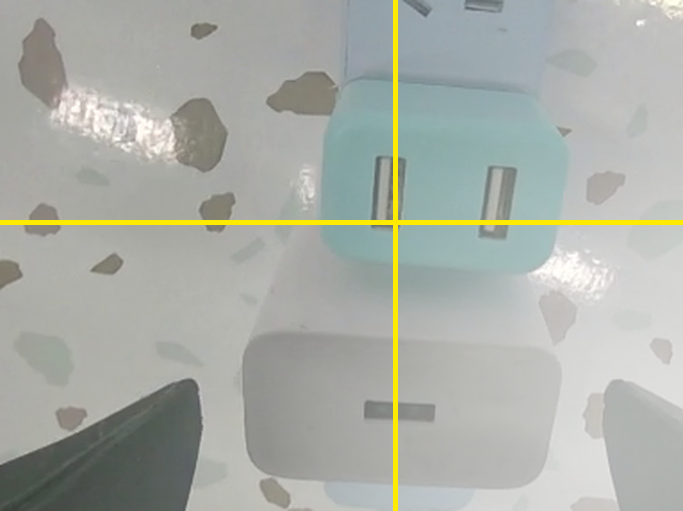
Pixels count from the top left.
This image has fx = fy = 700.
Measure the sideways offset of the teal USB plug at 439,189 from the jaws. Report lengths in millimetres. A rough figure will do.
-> Right: 7 millimetres
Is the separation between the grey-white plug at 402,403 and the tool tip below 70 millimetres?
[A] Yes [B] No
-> A
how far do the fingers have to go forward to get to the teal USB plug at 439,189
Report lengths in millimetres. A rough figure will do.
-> 7 millimetres
